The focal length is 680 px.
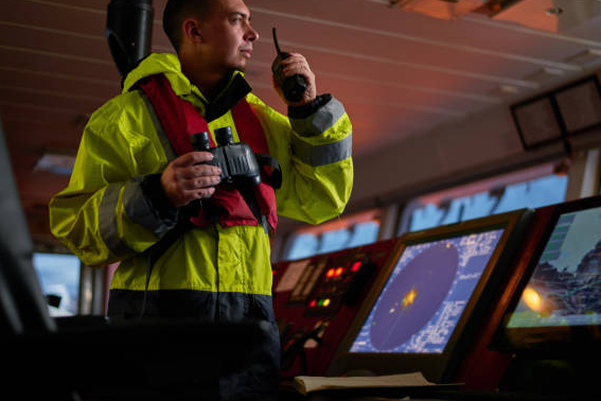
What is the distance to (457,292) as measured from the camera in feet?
5.44

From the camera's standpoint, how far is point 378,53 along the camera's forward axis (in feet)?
14.4

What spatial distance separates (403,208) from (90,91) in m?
3.21

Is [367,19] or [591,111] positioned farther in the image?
[591,111]

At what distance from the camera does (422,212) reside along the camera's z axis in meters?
6.68

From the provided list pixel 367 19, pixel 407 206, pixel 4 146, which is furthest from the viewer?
pixel 407 206

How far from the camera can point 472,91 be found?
5.14m

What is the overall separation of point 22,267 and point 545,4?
11.8 feet

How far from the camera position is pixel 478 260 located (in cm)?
166

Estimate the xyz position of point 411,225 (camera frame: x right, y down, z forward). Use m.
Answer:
(1.09, 0.24, 6.70)

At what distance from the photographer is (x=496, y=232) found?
166cm

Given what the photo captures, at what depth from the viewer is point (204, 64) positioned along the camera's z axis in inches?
62.8

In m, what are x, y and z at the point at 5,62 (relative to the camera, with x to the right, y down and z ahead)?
(-1.90, -0.89, 4.42)

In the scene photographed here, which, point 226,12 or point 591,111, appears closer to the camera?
point 226,12

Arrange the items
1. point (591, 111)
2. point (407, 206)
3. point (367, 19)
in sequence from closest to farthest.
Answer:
point (367, 19)
point (591, 111)
point (407, 206)

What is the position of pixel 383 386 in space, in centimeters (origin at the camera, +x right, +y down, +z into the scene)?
(15, 35, 128)

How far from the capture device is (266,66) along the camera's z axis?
4.61m

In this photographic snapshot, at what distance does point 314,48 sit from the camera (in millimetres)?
4291

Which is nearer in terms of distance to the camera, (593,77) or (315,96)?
(315,96)

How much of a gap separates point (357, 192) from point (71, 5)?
394 centimetres

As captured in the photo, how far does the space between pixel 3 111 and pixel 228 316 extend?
15.4ft

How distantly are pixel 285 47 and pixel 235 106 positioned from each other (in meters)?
2.82

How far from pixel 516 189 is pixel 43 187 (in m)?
5.08
